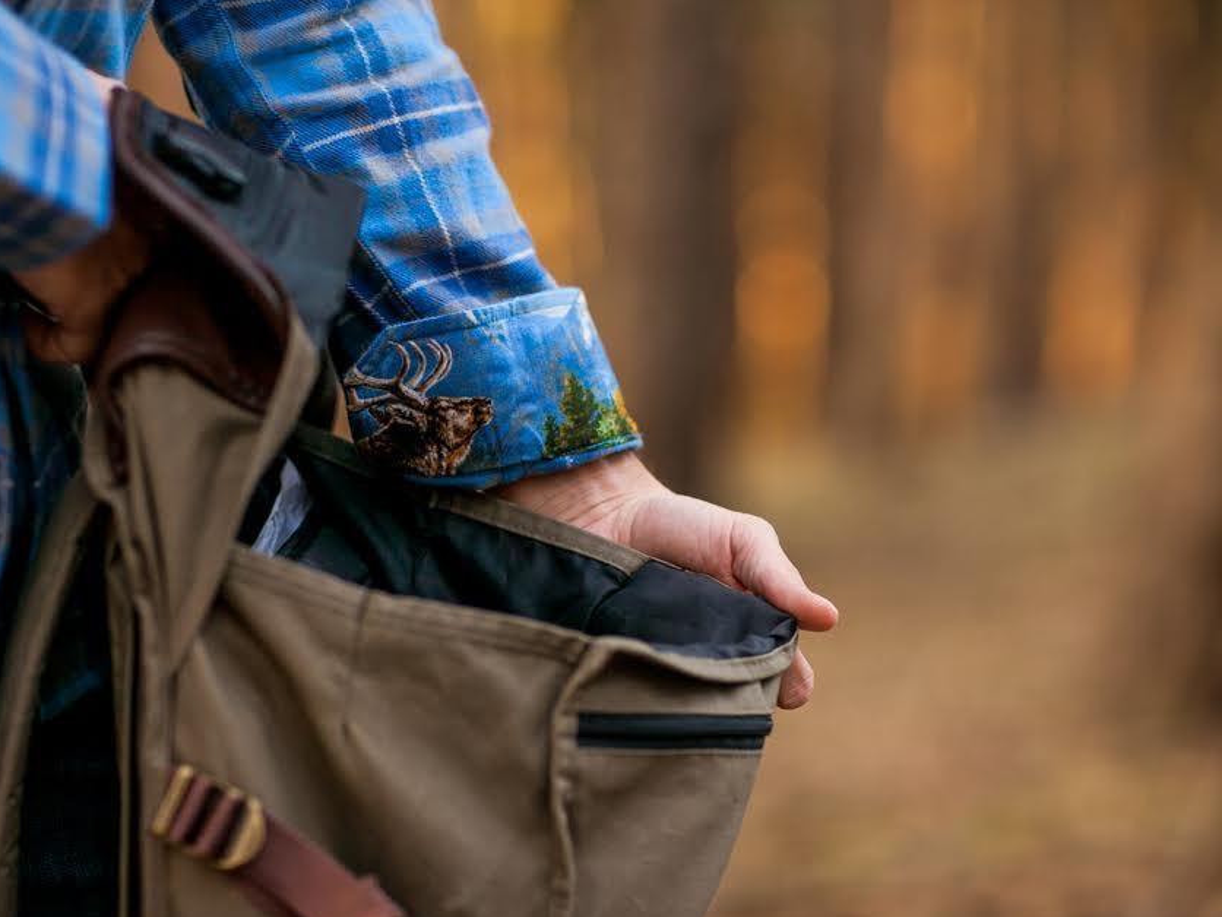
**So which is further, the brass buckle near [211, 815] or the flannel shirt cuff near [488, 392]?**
the flannel shirt cuff

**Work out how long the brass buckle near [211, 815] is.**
1.6 inches

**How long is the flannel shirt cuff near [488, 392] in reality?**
4.7 inches

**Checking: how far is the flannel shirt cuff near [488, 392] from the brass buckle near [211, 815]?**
9.8 inches

